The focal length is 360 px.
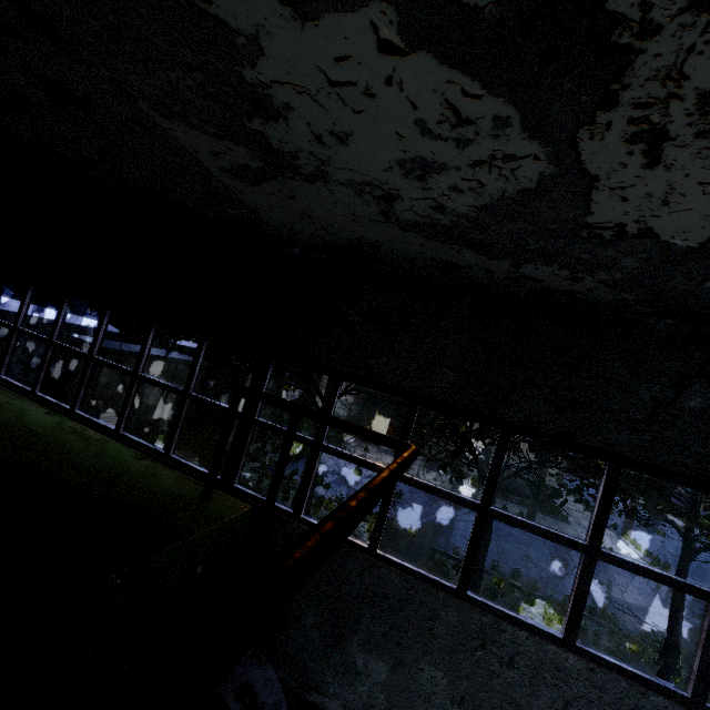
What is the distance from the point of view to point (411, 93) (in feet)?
7.18

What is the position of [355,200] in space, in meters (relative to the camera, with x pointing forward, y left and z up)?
(3.78, -0.01, 1.65)

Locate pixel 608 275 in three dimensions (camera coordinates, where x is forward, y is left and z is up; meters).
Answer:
(3.79, -2.70, 0.85)

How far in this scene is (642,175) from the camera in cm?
229

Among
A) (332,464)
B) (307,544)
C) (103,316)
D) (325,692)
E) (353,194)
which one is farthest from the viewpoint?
(332,464)

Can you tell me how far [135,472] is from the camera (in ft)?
15.8

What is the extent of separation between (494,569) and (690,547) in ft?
17.8

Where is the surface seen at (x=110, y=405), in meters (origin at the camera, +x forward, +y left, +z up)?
(13.57, 9.35, -1.93)

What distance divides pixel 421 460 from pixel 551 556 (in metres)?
11.5

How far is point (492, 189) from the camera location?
290cm

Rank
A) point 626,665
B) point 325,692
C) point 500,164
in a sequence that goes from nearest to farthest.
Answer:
point 500,164 → point 626,665 → point 325,692

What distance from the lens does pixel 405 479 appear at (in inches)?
205

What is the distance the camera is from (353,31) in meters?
1.90

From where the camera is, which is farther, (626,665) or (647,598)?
(647,598)

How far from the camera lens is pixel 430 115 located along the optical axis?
91.3 inches

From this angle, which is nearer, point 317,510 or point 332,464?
point 317,510

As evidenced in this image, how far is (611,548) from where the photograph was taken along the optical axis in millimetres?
18078

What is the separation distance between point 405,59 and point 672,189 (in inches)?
75.7

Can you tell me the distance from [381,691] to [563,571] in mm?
12488

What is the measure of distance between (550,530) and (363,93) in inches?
205

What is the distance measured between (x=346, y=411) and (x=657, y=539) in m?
23.3

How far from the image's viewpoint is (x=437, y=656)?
4762mm

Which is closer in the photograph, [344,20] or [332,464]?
[344,20]
